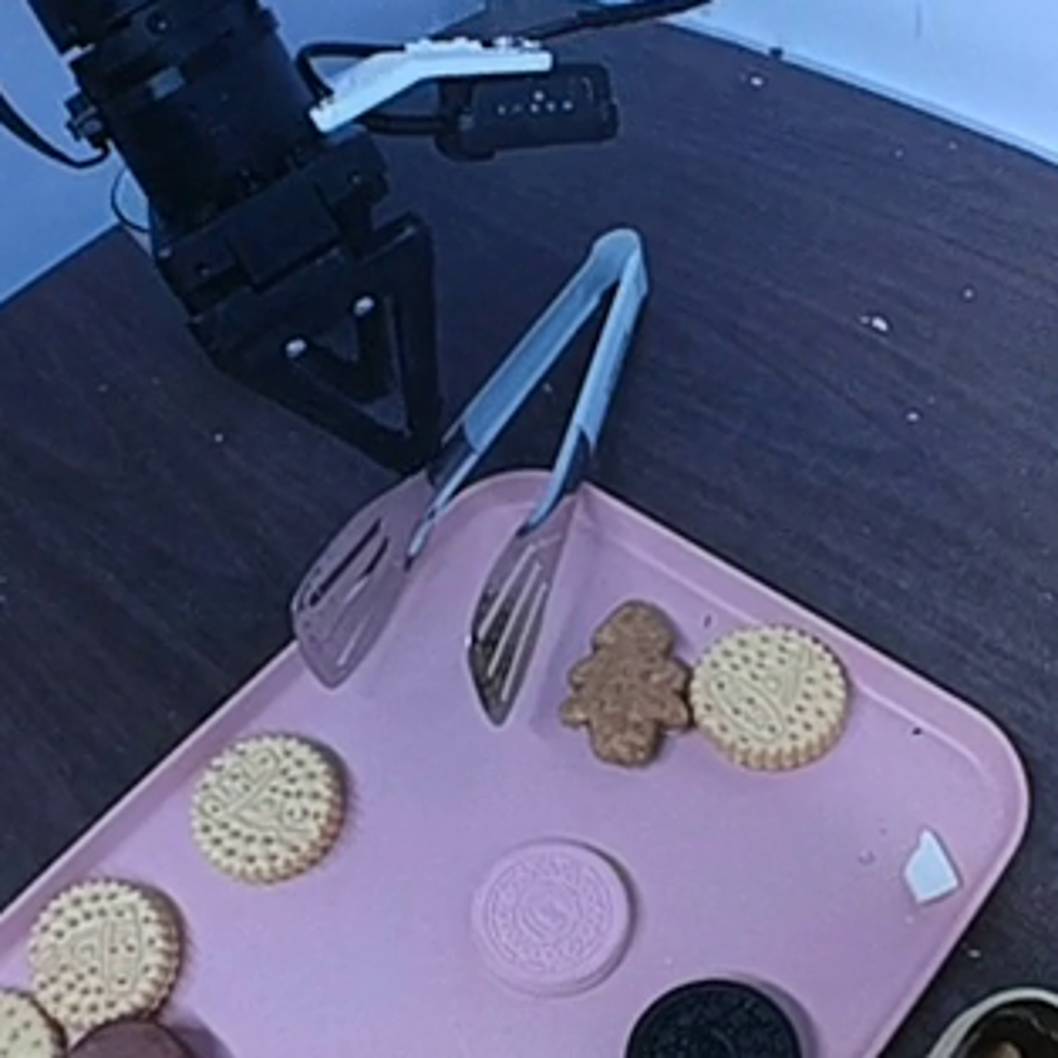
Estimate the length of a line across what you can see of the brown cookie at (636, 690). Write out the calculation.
Actual size ≈ 3.8 cm
Endpoints: (593, 647), (676, 730)
Size in the image = √((676 - 593)² + (730 - 647)²) = 117 px
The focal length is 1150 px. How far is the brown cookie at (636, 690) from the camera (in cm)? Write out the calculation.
Depth = focal length · actual size / size in the image = 1150 · 3.8 / 117 = 37.4 cm
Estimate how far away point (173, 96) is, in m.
0.272
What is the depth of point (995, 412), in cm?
42.2
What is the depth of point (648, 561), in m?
0.387
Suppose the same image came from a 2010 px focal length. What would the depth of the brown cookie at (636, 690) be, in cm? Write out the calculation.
Depth = focal length · actual size / size in the image = 2010 · 3.8 / 117 = 65.3 cm
